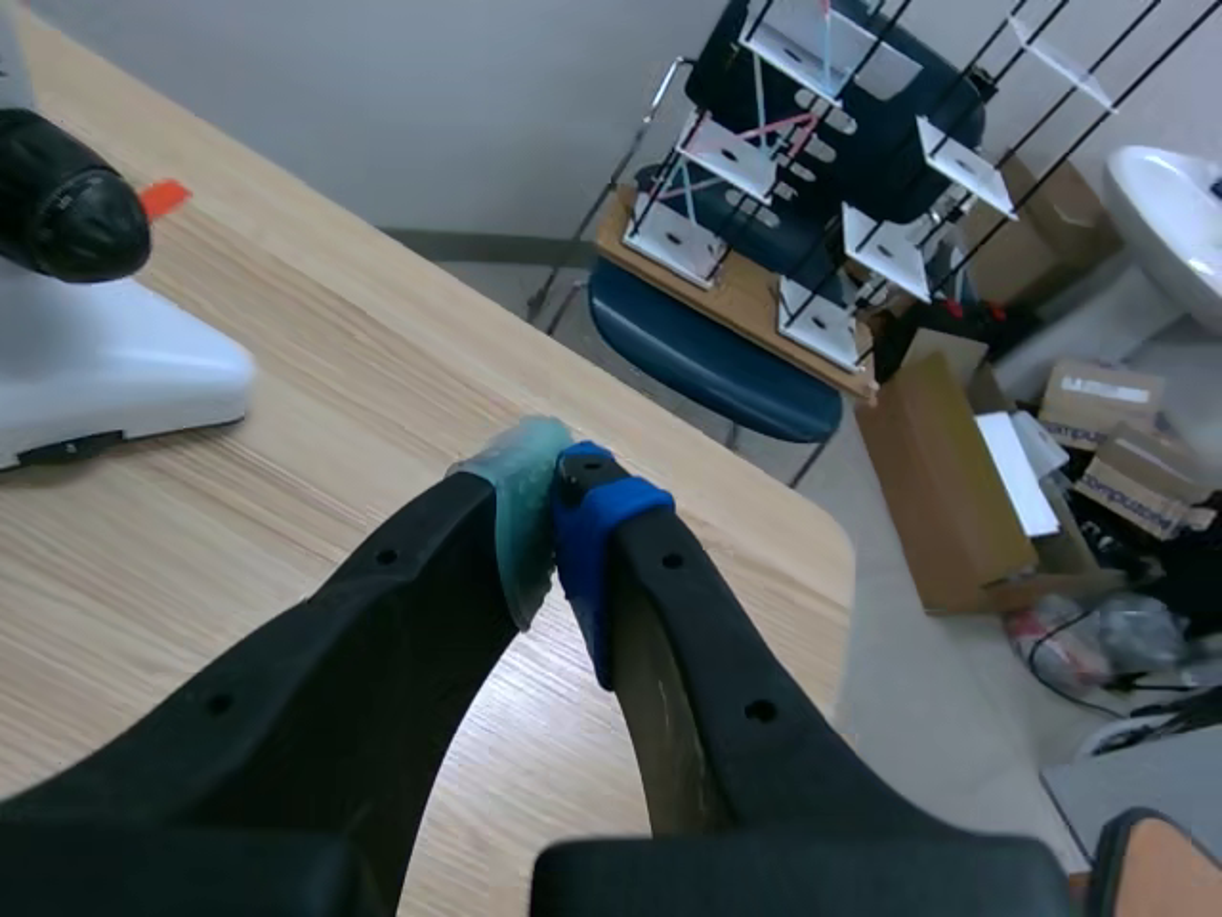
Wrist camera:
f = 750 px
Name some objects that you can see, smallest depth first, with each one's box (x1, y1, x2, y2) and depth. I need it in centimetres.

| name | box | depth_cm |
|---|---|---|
| white device | [0, 2, 254, 470] | 33.7 |
| wooden board | [0, 11, 853, 917] | 34.7 |
| white rack structure | [622, 0, 1222, 369] | 92.7 |
| blue chair | [546, 258, 842, 487] | 108.1 |
| wooden board | [596, 185, 876, 401] | 118.8 |
| white device | [777, 277, 865, 373] | 122.4 |
| cardboard box | [857, 353, 1125, 615] | 159.4 |
| cardboard box | [1075, 424, 1212, 541] | 162.8 |
| white sink | [1104, 145, 1222, 334] | 166.7 |
| cardboard box | [1039, 359, 1165, 451] | 167.6 |
| clear plastic bag | [1004, 594, 1113, 695] | 167.6 |
| clear plastic bag | [1092, 592, 1186, 674] | 171.7 |
| cardboard box | [960, 159, 1123, 308] | 189.7 |

